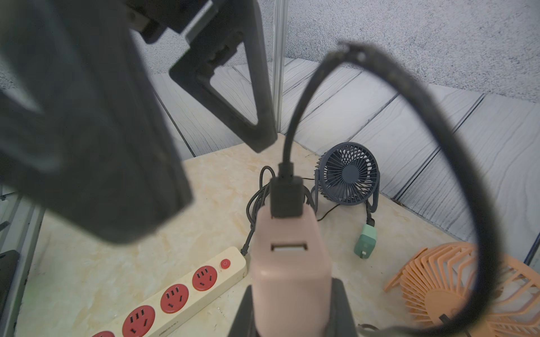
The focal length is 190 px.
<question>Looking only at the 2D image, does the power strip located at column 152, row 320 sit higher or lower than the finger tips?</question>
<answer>Lower.</answer>
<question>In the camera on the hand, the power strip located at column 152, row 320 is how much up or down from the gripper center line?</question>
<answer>Down: 17.1 cm.</answer>
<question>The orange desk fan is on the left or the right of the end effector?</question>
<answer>Right.</answer>
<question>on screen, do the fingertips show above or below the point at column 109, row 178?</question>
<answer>Below.</answer>
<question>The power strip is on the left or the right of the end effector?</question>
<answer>Left.</answer>
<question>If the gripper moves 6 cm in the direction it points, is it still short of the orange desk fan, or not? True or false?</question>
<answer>True.</answer>
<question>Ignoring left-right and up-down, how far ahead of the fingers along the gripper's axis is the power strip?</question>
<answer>About 7.9 cm.</answer>
